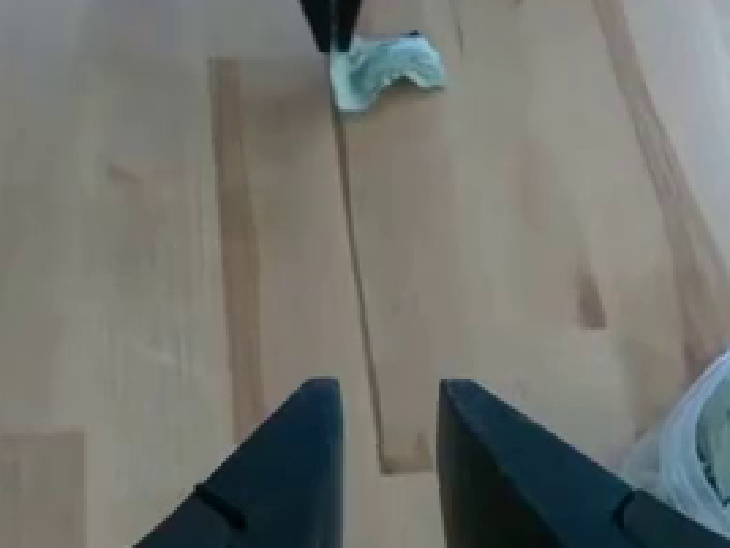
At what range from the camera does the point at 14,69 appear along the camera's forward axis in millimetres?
300

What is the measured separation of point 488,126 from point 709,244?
93mm

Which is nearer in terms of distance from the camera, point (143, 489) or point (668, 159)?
point (143, 489)

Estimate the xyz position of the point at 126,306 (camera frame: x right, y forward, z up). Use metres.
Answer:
(-0.074, 0.274, -0.010)

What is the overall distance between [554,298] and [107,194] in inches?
6.10

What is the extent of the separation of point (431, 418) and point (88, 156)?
142 millimetres

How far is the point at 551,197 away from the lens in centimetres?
32.8

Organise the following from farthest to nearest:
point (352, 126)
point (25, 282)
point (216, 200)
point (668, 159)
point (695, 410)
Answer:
point (668, 159) > point (352, 126) > point (216, 200) > point (25, 282) > point (695, 410)

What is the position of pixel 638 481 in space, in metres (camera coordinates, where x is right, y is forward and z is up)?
(0.086, 0.282, -0.065)

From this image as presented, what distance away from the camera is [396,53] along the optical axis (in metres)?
0.323

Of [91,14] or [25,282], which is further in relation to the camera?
[91,14]

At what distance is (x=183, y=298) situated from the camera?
279 mm

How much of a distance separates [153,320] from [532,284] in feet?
0.423

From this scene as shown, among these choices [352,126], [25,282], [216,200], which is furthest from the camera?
[352,126]

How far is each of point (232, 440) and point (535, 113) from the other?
0.563 ft

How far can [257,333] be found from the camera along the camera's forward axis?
280 mm

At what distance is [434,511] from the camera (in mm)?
270

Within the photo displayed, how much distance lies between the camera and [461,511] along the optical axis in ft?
0.318

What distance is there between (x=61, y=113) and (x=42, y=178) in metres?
0.026

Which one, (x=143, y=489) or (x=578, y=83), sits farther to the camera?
(x=578, y=83)

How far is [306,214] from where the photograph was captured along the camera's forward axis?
0.991 feet

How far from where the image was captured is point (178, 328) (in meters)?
0.275

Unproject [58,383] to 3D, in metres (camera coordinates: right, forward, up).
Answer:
(-0.091, 0.259, -0.032)
